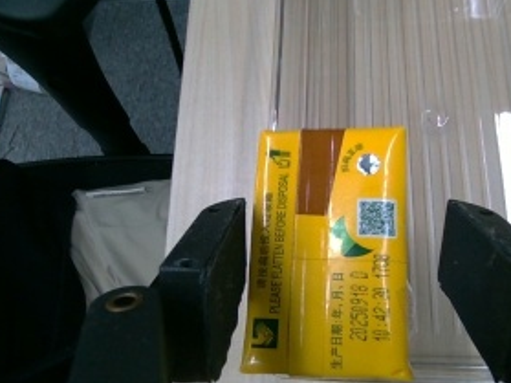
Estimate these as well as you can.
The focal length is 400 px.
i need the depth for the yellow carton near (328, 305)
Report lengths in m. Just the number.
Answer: 0.095
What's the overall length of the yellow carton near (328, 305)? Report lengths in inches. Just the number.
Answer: 2.4
